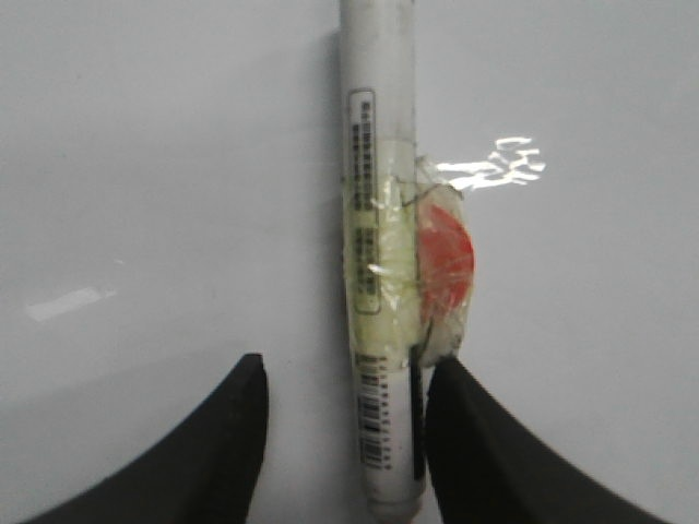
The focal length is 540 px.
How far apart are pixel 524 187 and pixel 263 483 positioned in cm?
10.0

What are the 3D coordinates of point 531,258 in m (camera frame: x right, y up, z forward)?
(0.046, -0.005, 0.137)

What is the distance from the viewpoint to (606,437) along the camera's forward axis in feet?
0.47

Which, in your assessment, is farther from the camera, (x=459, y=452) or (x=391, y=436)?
(x=391, y=436)

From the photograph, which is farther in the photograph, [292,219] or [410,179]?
[292,219]

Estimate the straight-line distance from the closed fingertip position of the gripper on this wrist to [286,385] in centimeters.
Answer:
2.6

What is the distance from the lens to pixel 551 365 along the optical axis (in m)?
0.14

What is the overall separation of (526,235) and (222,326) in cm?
8.0

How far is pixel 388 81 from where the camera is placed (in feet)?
0.34

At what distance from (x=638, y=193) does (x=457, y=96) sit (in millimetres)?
53

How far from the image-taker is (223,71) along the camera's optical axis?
127 mm

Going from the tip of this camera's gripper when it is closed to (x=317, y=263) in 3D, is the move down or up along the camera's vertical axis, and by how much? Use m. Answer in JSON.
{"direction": "up", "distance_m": 0.027}

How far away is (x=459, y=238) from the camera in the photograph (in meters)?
0.12

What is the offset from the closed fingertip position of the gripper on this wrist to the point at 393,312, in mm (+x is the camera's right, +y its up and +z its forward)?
(9, 18, -8)

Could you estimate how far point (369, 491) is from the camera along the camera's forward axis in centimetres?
11.4

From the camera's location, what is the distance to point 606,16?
0.434 feet

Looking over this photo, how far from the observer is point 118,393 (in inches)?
5.26

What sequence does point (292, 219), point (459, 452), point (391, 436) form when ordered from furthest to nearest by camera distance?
point (292, 219), point (391, 436), point (459, 452)

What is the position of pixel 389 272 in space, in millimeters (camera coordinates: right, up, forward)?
(8, -6, 107)

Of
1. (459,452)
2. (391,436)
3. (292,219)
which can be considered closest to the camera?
(459,452)

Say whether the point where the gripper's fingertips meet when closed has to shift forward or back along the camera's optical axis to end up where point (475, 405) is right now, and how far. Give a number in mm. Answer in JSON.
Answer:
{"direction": "back", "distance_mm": 26}

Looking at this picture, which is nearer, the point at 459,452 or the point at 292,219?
the point at 459,452

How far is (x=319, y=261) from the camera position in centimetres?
13.4

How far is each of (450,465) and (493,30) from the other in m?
0.10

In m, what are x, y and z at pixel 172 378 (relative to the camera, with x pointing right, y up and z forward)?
(-0.044, -0.034, 0.134)

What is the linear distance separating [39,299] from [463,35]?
120 millimetres

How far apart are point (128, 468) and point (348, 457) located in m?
0.08
